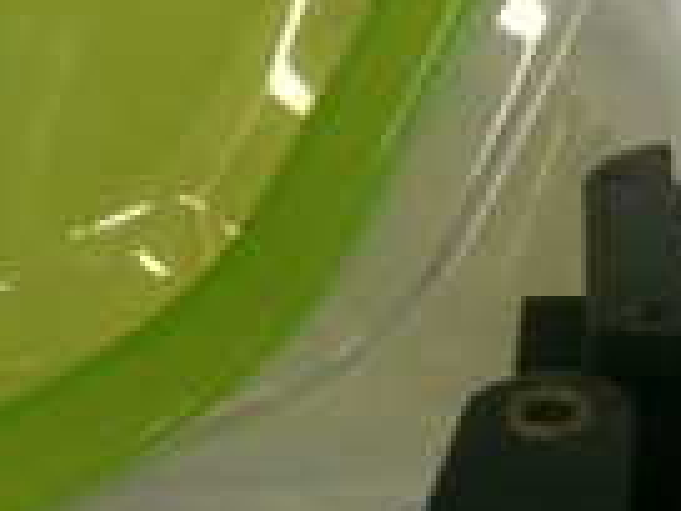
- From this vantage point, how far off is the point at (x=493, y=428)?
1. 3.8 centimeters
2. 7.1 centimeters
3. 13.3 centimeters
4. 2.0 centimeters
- 2. 7.1 centimeters
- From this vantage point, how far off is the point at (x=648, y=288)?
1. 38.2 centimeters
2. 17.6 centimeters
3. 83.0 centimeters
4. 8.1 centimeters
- 4. 8.1 centimeters
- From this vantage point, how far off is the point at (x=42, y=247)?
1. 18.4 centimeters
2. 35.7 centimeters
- 1. 18.4 centimeters
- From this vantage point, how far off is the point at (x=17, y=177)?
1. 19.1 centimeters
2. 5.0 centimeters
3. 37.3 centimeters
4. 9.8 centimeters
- 1. 19.1 centimeters
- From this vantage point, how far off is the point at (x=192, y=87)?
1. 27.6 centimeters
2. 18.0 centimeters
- 2. 18.0 centimeters
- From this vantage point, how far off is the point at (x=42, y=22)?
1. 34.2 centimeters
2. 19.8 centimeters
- 2. 19.8 centimeters
